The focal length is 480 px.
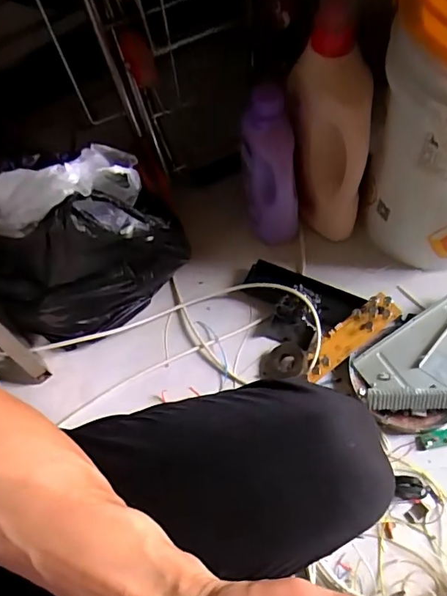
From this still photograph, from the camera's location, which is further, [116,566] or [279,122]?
[279,122]

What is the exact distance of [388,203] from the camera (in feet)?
2.66

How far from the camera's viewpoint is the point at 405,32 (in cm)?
61.2

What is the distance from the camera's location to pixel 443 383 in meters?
0.73

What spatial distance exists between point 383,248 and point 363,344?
20.0 cm

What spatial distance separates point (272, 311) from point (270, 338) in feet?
0.16

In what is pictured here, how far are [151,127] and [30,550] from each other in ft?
2.43

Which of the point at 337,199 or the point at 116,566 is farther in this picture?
the point at 337,199

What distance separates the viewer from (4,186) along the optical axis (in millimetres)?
667

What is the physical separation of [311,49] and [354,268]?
1.212ft

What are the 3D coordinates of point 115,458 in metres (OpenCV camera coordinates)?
(-0.075, 0.113, 0.326)

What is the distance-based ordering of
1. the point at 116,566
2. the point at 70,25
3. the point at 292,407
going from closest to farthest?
the point at 116,566 → the point at 292,407 → the point at 70,25

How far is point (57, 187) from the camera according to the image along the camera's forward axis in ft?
1.94

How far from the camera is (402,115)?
68.4 cm

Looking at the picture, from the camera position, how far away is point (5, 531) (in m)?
0.28

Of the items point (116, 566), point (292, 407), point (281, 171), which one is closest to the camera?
point (116, 566)

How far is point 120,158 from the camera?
2.460 feet

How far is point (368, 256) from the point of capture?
0.89 m

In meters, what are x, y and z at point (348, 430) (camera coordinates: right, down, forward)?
(0.087, 0.092, 0.315)

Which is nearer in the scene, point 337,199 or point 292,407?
point 292,407

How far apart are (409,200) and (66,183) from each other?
51.3 centimetres

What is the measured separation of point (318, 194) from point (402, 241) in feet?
0.57

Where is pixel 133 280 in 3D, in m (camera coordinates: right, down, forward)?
(-0.148, -0.025, 0.814)
